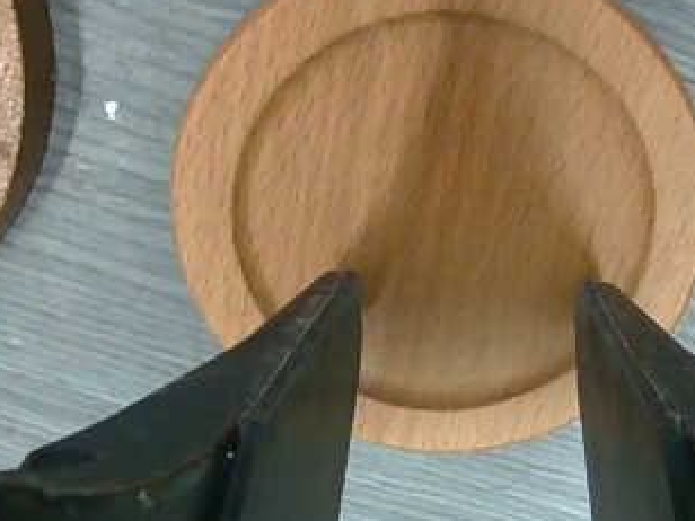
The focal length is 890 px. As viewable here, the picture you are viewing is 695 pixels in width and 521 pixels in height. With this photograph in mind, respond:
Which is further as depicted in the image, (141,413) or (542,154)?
(542,154)

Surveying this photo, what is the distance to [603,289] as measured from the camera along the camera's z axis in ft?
0.434

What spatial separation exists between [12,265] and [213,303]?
0.038m

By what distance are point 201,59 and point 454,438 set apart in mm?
79

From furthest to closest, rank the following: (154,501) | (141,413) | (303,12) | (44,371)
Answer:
(44,371)
(303,12)
(141,413)
(154,501)

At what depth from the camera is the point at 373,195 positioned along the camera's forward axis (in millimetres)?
147

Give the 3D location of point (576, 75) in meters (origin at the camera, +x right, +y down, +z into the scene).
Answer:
(0.036, -0.029, 0.135)

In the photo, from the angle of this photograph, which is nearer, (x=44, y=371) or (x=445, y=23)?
(x=445, y=23)

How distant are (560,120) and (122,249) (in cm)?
7.9

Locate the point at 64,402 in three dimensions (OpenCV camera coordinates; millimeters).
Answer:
(-52, 26, 176)

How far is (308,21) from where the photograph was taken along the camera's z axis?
0.135 m

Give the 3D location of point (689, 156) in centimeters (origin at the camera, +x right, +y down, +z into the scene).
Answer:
(5.5, -1.7, 13.7)

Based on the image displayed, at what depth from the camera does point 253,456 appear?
0.268 ft

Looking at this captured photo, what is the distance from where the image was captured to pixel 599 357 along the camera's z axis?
115mm

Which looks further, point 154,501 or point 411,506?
point 411,506

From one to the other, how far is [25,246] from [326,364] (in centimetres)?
7.3

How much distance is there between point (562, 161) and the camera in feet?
0.462

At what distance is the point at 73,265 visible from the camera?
165 millimetres

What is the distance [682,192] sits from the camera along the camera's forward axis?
139mm

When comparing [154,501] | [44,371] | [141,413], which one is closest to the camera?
[154,501]

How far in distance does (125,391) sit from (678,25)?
0.119 metres

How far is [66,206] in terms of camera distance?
160 millimetres

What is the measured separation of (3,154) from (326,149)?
1.96 inches
